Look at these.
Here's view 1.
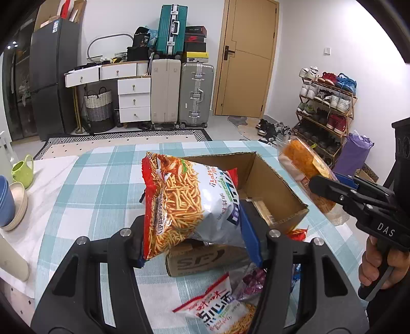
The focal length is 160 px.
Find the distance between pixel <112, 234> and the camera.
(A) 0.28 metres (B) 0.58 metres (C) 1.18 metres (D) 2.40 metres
A
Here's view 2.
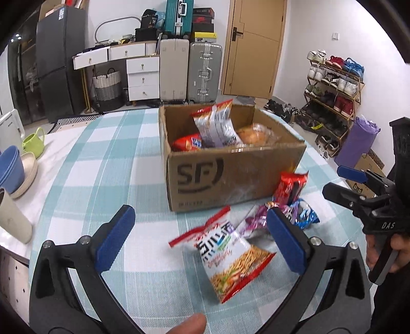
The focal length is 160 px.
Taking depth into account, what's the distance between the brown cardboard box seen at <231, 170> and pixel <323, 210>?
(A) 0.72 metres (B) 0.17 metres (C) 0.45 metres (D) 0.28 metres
D
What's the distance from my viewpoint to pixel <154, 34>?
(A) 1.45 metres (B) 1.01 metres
A
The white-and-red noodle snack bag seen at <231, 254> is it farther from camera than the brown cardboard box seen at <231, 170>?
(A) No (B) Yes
A
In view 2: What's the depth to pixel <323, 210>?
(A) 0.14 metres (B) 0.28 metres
B
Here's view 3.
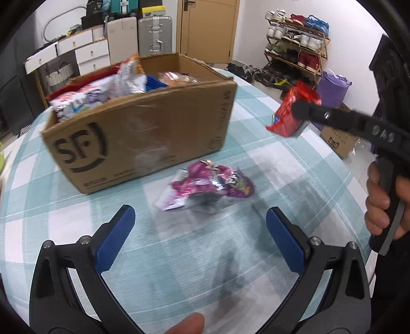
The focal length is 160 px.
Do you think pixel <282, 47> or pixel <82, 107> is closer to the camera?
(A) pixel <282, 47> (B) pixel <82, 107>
B
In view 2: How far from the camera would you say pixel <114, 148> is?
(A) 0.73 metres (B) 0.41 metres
B
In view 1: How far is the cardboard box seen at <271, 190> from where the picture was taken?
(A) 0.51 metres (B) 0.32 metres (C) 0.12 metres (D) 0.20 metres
B
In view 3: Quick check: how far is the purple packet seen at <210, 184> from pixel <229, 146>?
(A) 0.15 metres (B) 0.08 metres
A
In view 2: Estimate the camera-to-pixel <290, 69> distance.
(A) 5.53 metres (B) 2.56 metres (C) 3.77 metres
B
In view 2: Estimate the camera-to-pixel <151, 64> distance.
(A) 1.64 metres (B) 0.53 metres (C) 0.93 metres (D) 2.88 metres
A
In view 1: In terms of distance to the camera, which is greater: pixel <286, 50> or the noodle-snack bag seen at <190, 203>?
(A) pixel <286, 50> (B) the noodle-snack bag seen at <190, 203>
A
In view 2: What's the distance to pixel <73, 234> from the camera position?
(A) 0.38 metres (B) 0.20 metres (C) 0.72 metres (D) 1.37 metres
B
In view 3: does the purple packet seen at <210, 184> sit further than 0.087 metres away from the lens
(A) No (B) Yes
B
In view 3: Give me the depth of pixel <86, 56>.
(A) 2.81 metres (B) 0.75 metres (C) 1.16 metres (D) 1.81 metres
C
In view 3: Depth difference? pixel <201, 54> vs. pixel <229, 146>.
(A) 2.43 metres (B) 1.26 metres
A
